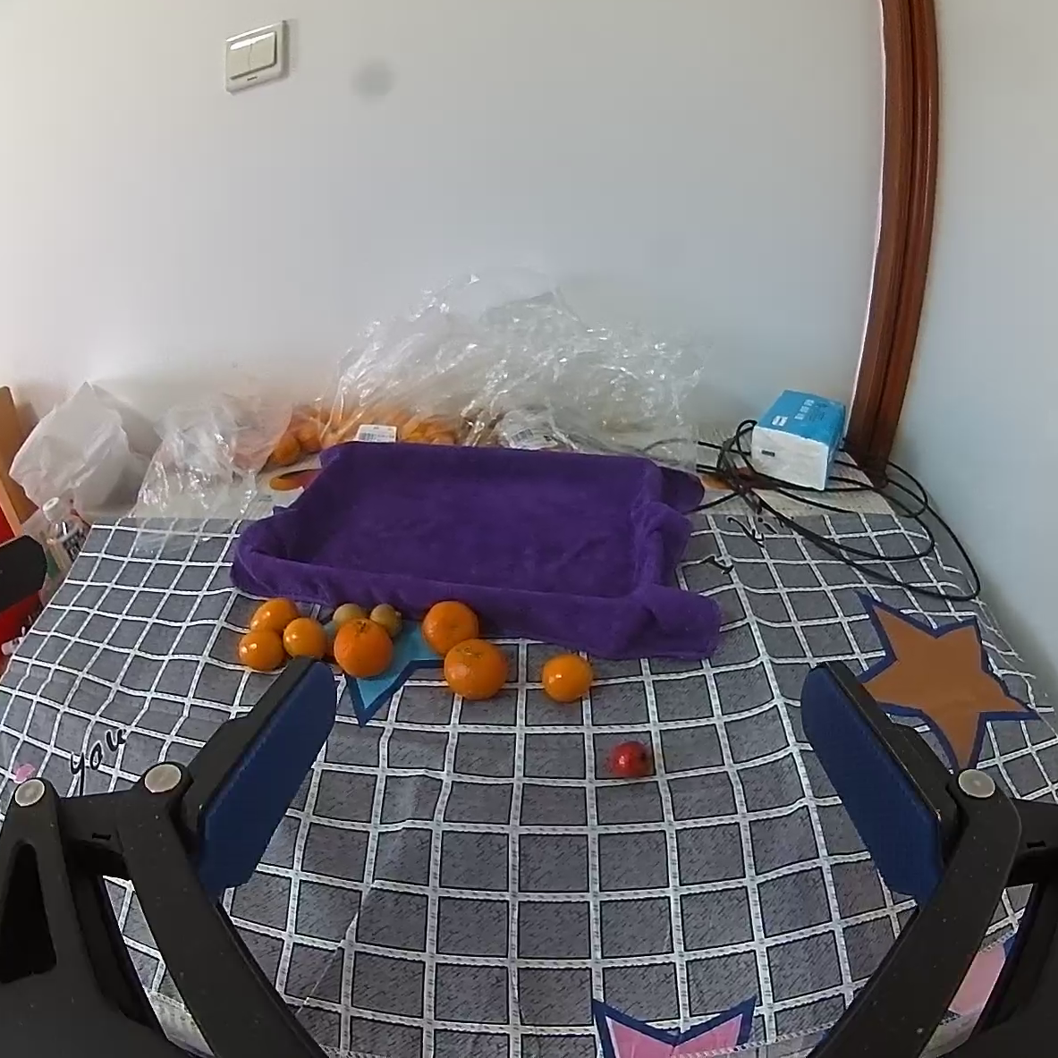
If a lid made to fit the white-blue box at pixel <798, 434> were put over the orange at pixel <475, 668>, would it be too small?
no
Compared with the orange at pixel <475, 668>, is the white-blue box at pixel <798, 434> the object that calls for a narrower grip from the robot hand?
no
